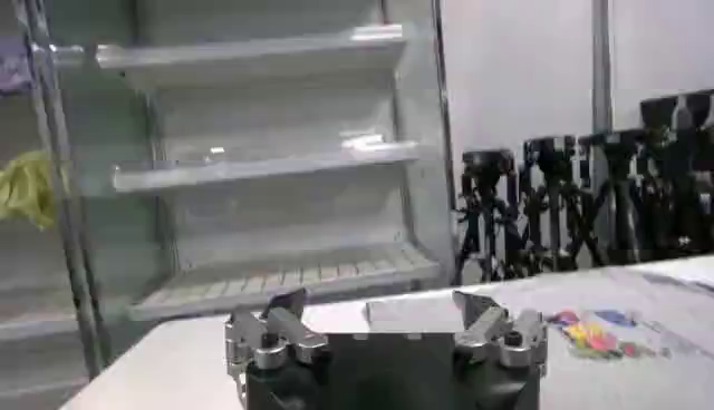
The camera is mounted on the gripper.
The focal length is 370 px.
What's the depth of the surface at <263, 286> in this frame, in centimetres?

110.3 centimetres, roughly.

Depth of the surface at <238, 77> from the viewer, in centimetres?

Roughly 130.7 centimetres from the viewpoint.

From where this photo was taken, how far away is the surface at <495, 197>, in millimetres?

Approximately 1270 millimetres.

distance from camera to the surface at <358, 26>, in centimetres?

145.4 centimetres, roughly.

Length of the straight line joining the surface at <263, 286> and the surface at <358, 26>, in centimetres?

Looks like 106.1 centimetres.

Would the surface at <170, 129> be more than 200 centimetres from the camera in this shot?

No

